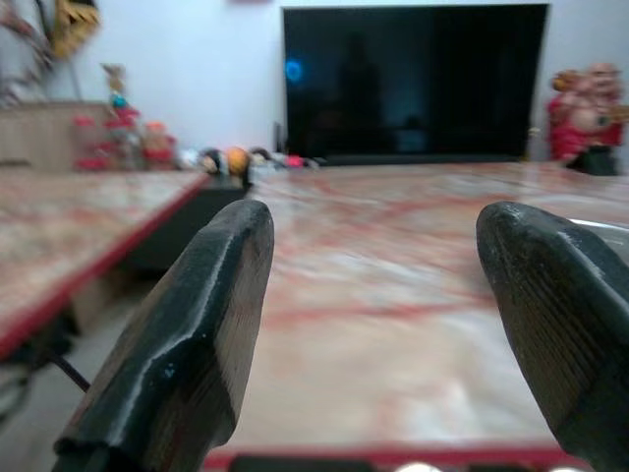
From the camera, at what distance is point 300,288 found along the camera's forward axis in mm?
403

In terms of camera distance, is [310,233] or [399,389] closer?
[399,389]

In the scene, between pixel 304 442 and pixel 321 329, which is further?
pixel 321 329

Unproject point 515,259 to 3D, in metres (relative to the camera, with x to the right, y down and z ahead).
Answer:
(0.042, 0.006, 0.079)

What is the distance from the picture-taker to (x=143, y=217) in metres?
0.680

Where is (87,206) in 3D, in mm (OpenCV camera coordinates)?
(-440, -44, 780)

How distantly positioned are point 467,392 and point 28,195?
0.965 metres

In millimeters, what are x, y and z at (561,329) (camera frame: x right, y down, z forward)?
(42, 17, 65)

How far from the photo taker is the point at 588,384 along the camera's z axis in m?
0.060

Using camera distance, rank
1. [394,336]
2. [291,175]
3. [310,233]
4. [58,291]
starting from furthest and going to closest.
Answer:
[291,175]
[310,233]
[58,291]
[394,336]

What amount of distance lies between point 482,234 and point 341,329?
0.806ft

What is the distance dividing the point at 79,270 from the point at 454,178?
29.77 inches

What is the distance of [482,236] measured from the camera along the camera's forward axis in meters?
0.098

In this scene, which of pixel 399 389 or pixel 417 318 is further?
pixel 417 318

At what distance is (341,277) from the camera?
1.383 feet

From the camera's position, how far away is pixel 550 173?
92.1cm

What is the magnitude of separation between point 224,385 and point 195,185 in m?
0.890

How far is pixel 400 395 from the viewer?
0.837ft

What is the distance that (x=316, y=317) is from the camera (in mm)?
350

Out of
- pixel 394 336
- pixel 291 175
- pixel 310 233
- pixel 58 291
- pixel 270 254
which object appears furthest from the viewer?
pixel 291 175

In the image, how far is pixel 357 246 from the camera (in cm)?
50.5

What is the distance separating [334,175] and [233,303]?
0.904 meters
